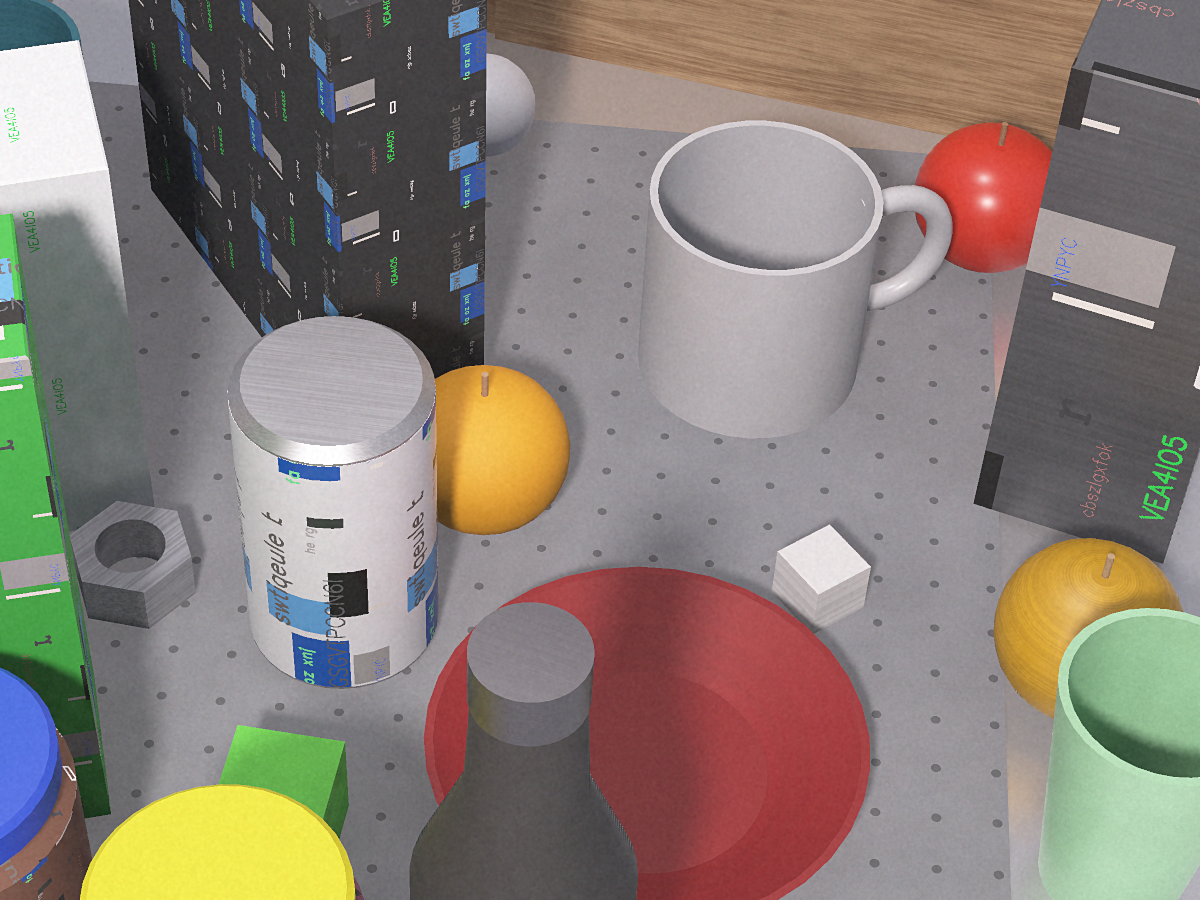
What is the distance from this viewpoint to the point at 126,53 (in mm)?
1098

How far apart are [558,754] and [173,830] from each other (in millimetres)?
119

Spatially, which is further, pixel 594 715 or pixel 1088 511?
pixel 1088 511

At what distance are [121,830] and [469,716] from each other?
11.2cm

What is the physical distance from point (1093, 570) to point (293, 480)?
0.879ft

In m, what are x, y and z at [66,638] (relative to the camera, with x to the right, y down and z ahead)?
(-0.161, 0.057, 0.754)

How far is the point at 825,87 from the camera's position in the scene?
108.2cm

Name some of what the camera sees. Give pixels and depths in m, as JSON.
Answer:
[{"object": "can", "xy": [337, 499], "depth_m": 0.787}, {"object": "plate", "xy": [699, 731], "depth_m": 0.852}]

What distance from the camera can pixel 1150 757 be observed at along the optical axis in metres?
0.817

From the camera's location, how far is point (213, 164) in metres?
0.948

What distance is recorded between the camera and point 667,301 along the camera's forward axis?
0.924 m

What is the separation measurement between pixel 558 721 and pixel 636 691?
0.917ft

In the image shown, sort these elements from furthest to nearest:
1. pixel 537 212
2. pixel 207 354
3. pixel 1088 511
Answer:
1. pixel 537 212
2. pixel 207 354
3. pixel 1088 511

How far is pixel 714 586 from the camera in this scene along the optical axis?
2.863ft

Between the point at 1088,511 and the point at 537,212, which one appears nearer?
the point at 1088,511

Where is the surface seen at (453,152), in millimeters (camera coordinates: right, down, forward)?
(-51, -103, 861)

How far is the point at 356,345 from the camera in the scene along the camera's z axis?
0.805 metres

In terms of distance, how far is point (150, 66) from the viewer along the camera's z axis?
0.970 metres
